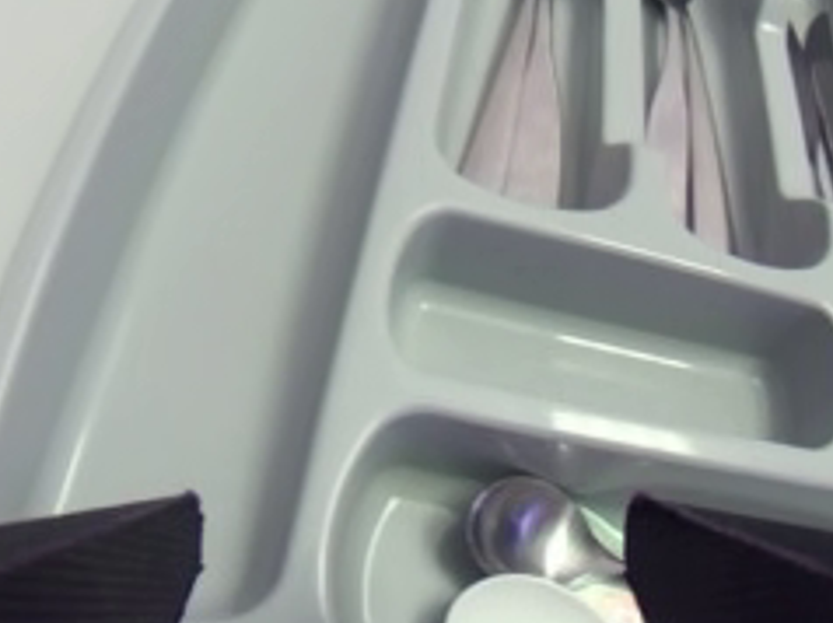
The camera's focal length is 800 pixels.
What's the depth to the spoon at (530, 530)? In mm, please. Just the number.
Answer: 190
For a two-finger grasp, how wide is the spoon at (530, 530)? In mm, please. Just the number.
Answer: 22
